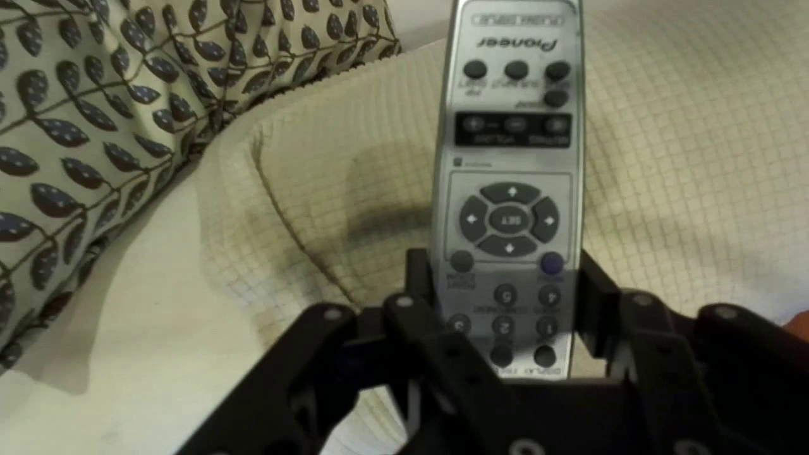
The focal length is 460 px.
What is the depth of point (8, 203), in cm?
18.9
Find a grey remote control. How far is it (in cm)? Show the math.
Position in the image: (509, 155)
Edges: (434, 185), (582, 191)
Apparent size = √((582 - 434)² + (191 - 185)²) = 148 px
True size ≈ 4.5 cm
Distance from the camera = focal length · true size / apparent size = 460 · 4.5 / 148 = 14.0 cm
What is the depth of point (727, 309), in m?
0.117
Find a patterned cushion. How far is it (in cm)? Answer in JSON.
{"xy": [133, 73], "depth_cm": 25.7}
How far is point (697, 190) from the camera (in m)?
0.215
